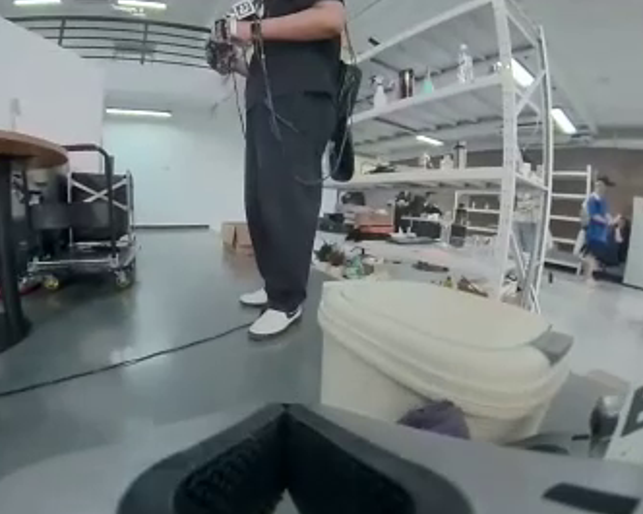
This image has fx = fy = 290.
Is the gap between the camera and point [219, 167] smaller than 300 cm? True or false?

False.

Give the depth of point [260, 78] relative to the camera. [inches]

39.1 in.

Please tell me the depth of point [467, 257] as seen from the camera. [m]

1.466 m.

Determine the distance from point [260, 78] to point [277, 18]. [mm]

229 mm.

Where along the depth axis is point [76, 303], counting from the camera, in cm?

119.7 cm.

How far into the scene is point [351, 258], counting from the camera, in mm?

2656 mm.

